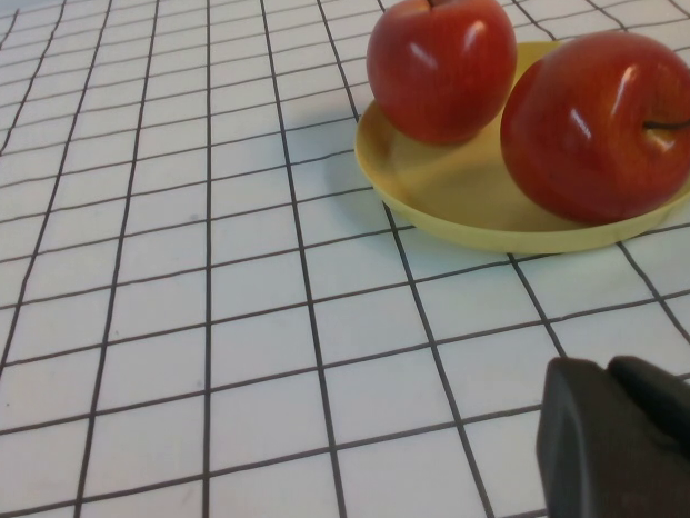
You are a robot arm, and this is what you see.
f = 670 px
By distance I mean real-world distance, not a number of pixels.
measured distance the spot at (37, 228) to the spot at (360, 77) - 8.9 inches
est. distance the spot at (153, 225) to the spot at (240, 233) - 2.1 inches
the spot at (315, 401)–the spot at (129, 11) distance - 19.2 inches
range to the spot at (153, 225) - 14.4 inches
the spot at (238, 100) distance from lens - 18.0 inches
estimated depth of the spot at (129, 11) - 24.2 inches
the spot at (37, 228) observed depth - 14.9 inches
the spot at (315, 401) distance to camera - 10.3 inches
